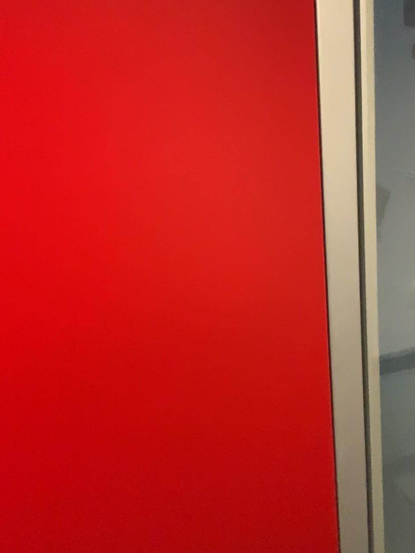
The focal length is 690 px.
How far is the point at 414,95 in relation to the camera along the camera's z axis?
1.72 meters

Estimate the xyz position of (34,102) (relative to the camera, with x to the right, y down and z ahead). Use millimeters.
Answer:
(-186, -187, 747)

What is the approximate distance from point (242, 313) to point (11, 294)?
0.29 meters

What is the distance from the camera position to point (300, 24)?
2.67ft

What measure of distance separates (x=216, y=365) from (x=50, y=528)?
0.99 feet

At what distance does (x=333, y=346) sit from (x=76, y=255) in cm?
39

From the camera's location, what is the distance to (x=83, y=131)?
773 mm

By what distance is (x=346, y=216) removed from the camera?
911mm

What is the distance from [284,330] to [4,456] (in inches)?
15.4

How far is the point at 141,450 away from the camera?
921 mm

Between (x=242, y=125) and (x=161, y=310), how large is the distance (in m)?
0.25

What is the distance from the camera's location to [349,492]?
41.4 inches

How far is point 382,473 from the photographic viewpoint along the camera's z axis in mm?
2120

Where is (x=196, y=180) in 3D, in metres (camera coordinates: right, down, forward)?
(-0.01, -0.12, 0.83)

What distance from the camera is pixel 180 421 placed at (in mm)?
928

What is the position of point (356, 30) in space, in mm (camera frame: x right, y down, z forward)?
(182, -301, 835)

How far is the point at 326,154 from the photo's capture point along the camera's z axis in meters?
0.88

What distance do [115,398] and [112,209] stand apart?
245 mm
